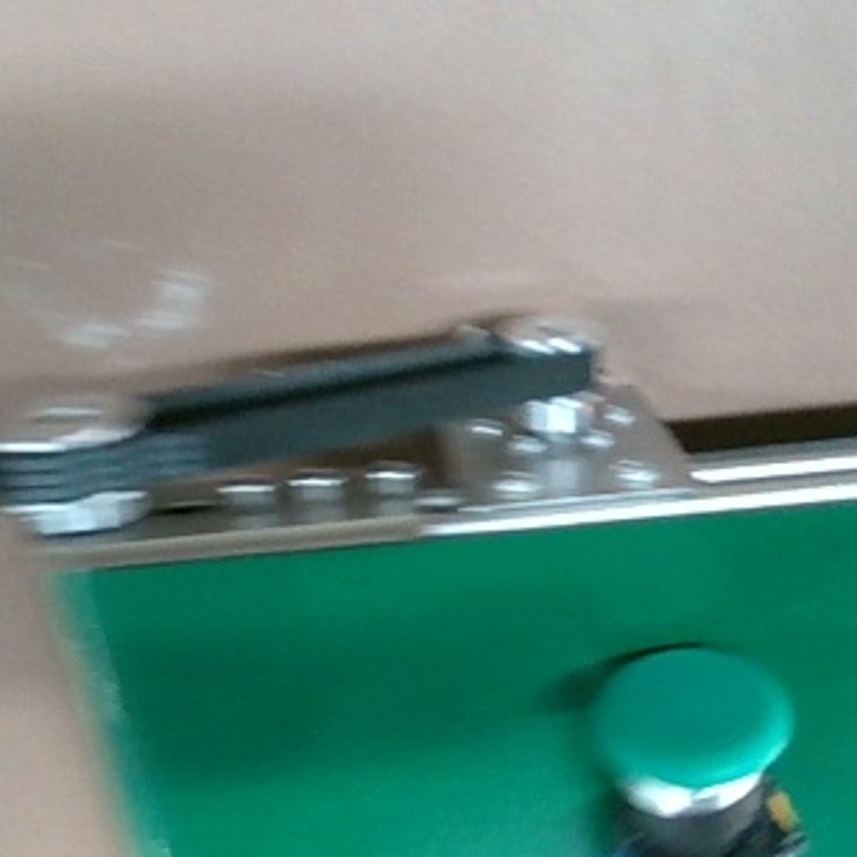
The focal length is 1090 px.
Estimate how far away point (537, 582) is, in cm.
21.9
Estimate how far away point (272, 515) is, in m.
0.216
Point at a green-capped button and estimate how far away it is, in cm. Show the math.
Location: (685, 716)
Edges: (593, 718), (791, 718)
Apparent size = 791 - 593 = 198 px
Actual size ≈ 4.1 cm
Depth = focal length · actual size / apparent size = 1090 · 4.1 / 198 = 22.6 cm
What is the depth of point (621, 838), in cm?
24.4
